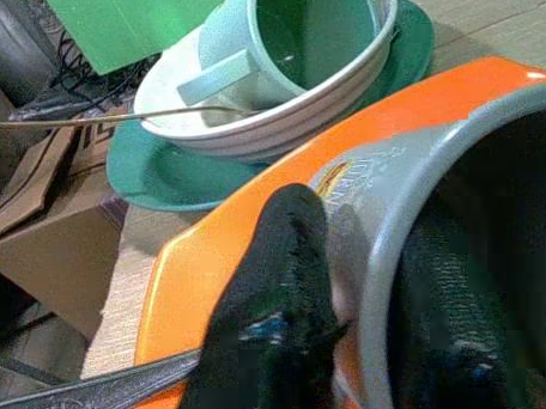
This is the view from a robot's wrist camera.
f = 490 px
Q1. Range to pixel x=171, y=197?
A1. About 11.2 inches

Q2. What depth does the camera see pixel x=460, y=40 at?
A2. About 12.0 inches

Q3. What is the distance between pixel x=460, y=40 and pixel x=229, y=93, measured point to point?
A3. About 6.4 inches

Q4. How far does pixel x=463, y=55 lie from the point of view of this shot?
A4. About 11.4 inches

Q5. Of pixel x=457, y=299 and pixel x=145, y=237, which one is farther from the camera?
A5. Pixel x=145, y=237

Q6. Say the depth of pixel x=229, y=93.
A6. About 10.2 inches

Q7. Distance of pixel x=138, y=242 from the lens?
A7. About 11.7 inches

